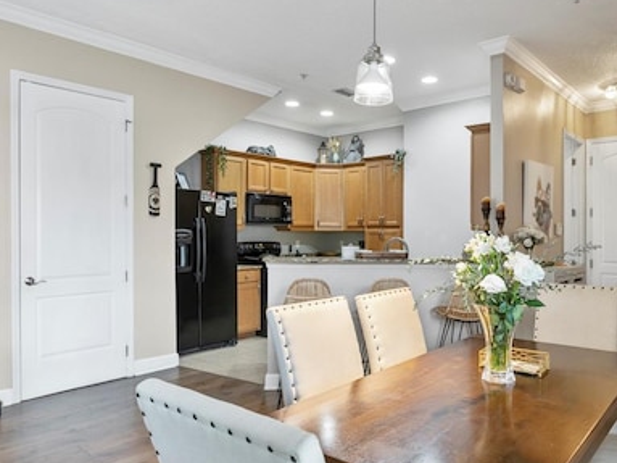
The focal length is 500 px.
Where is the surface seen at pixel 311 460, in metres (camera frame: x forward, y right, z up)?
(0.76, 0.01, -0.34)

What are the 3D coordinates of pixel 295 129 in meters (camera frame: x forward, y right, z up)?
(7.53, -0.16, 1.51)

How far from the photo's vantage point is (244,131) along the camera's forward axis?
6858mm

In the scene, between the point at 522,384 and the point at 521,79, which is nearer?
the point at 522,384

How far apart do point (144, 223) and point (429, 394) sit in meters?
3.65

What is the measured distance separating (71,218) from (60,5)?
5.16 feet

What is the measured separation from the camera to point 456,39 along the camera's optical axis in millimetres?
4106

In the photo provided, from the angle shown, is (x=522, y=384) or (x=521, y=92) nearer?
(x=522, y=384)

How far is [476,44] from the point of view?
4.19 m

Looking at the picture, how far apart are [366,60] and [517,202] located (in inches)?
101

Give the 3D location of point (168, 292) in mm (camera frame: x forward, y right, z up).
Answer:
(4853, -1283, -571)

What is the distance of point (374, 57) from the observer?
2390 mm

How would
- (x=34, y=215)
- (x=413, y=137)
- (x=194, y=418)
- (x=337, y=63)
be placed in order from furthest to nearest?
(x=413, y=137)
(x=337, y=63)
(x=34, y=215)
(x=194, y=418)

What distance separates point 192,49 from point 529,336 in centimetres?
374

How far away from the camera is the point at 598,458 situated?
1.60 m

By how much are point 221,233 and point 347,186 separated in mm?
2308

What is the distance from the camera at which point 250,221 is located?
6584 mm

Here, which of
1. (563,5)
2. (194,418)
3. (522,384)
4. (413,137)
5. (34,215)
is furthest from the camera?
(413,137)

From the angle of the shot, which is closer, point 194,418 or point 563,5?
point 194,418

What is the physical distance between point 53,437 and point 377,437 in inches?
107

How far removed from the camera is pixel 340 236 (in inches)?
306

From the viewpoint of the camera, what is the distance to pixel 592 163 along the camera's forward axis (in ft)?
19.2

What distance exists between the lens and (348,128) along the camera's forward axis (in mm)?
7498
